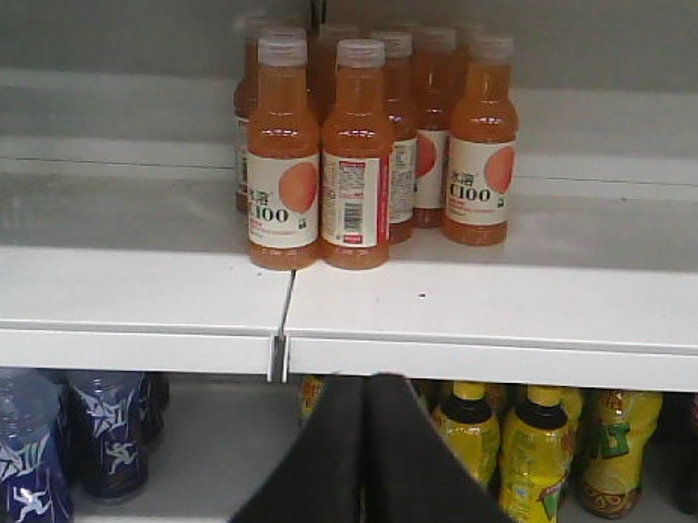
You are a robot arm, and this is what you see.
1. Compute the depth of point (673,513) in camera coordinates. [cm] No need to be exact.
Estimated at 82 centimeters.
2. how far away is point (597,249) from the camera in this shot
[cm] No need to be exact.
About 73 centimeters from the camera.
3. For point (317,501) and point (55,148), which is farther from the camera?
That's point (55,148).
